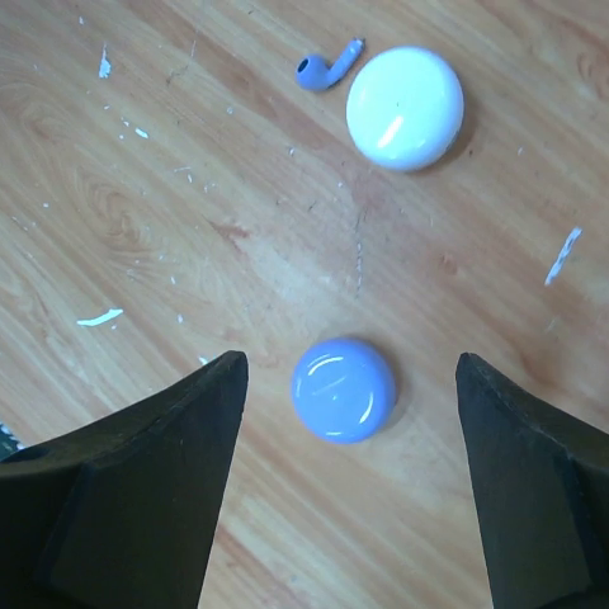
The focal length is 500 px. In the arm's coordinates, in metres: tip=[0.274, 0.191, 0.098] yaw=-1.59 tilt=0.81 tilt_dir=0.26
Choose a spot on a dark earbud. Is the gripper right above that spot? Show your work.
Dark earbud: at (315, 75)
Spot straight below the gripper: (408, 327)
Gap right in the image: about -0.040 m
Gap up in the image: about 0.113 m
Image right, in the arm's axes = (cos(yaw), sin(yaw)) = (cos(-1.59), sin(-1.59)) = (-0.019, -1.000)
Image up, in the arm's axes = (-sin(yaw), cos(yaw)) = (1.000, -0.019)
Move = gap right * image right + gap up * image up = -0.040 * (-0.019, -1.000) + 0.113 * (1.000, -0.019) = (0.114, 0.038) m
Target = tip + move = (0.274, 0.191) + (0.114, 0.038) = (0.388, 0.229) m
Distance to move = sqrt(0.114^2 + 0.038^2) = 0.120 m
Lined up (within 0.02 m)? 0.120 >= 0.02, so no
